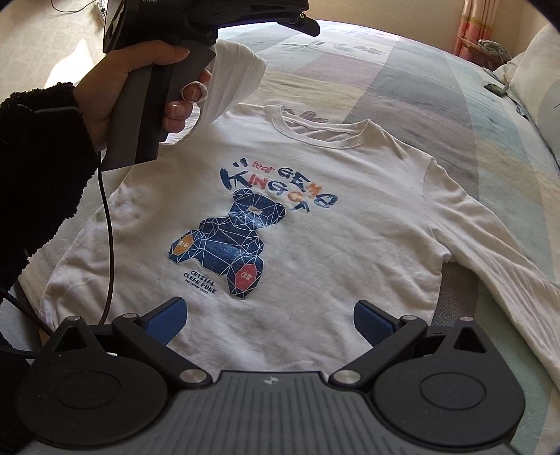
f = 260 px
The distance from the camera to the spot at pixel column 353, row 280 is 9.2 in.
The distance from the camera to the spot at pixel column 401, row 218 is 10.3 in.
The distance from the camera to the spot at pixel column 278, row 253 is 10.0 in.
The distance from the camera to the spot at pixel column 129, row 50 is 5.0 in.
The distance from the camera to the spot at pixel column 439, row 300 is 8.5 in.
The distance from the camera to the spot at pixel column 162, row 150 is 14.1 in.
